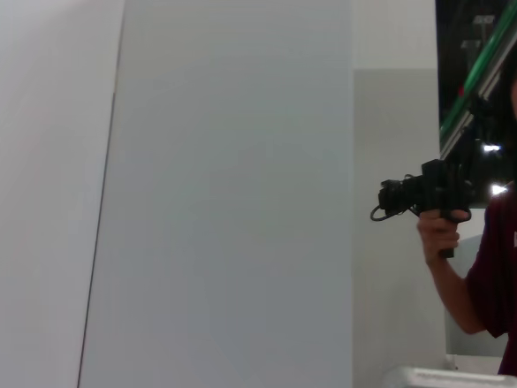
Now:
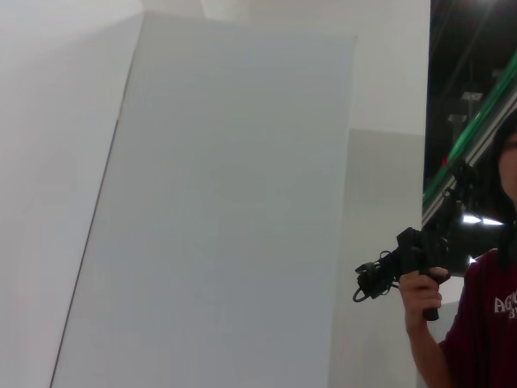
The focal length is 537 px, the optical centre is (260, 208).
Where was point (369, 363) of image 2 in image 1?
[393, 300]
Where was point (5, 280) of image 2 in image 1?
[24, 253]
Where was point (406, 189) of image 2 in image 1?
[420, 124]
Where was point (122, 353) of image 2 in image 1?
[147, 312]
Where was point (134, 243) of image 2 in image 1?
[148, 205]
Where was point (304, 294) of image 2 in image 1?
[320, 242]
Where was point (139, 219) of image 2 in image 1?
[149, 181]
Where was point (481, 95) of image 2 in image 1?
[493, 17]
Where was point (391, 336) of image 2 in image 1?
[412, 272]
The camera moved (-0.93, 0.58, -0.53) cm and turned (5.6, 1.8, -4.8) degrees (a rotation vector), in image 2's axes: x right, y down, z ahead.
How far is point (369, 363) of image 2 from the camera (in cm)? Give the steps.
In image 1: (393, 300)
Lens distortion: small
Without the rotation = (393, 300) rotated by (-5.6, -1.8, 4.8) degrees = (368, 365)
Parallax in y = 365 − 363 = 2 px, too small to triangulate
Depth ≈ 181.1 cm
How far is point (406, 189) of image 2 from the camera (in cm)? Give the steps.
In image 1: (420, 124)
Lens distortion: small
Without the rotation = (420, 124) rotated by (-5.6, -1.8, 4.8) degrees = (405, 190)
Parallax in x = 405 − 406 = -1 px, too small to triangulate
Depth ≈ 202.9 cm
